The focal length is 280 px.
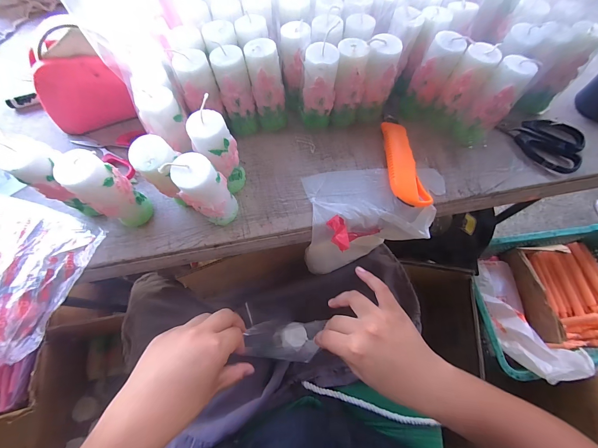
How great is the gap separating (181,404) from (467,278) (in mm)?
741

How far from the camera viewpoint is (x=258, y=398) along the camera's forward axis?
43.1 centimetres

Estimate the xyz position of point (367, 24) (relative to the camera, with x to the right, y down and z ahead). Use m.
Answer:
(0.083, -0.241, 0.335)

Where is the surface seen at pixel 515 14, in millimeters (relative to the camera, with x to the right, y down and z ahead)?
(281, -273, 362)

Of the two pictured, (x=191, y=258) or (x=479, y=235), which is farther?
(x=479, y=235)

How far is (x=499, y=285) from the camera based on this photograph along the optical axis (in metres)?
0.822

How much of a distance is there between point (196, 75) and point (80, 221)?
8.78 inches

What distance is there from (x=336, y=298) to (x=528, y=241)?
0.810 metres

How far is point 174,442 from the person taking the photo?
0.364m

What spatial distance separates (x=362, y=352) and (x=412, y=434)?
25.9cm

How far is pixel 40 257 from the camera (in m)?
0.307

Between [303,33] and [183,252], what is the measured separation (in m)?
0.296

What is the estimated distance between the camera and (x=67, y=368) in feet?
2.338

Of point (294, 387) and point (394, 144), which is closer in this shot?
point (394, 144)

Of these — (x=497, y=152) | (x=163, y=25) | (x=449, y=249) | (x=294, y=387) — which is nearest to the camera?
(x=163, y=25)

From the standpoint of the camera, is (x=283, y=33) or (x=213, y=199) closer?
(x=213, y=199)

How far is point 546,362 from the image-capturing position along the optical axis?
667 millimetres

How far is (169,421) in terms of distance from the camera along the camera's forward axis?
0.739ft

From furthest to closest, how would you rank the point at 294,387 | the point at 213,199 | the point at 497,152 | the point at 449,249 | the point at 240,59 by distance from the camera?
the point at 449,249 > the point at 294,387 > the point at 497,152 > the point at 240,59 > the point at 213,199

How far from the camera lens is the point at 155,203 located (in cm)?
35.5

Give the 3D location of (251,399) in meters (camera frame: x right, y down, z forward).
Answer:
(-0.074, 0.271, 0.428)

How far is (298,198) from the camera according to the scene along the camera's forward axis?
1.185 ft

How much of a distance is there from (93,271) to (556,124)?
25.34 inches
